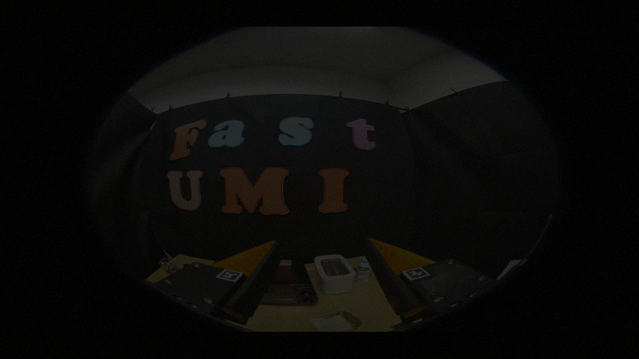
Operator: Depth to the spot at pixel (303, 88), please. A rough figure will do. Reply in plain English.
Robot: The spot at pixel (303, 88) sits 143 cm from the camera.
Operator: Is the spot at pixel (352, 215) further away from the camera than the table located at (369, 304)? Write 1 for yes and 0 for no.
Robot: 1
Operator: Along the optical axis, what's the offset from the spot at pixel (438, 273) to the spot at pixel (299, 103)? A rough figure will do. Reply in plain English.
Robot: Depth-wise, the spot at pixel (299, 103) exceeds the spot at pixel (438, 273) by 73 cm.
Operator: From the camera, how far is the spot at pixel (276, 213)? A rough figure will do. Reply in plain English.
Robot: The spot at pixel (276, 213) appears at a camera distance of 74 cm.
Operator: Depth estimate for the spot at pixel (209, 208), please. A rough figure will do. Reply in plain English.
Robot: In this image, the depth of the spot at pixel (209, 208) is roughly 67 cm.
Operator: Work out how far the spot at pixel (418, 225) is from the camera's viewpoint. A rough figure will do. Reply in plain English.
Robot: The spot at pixel (418, 225) appears at a camera distance of 87 cm.
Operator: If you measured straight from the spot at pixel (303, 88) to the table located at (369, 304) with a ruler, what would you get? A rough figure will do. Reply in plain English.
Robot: From the spot at pixel (303, 88) to the table located at (369, 304) it is 198 cm.
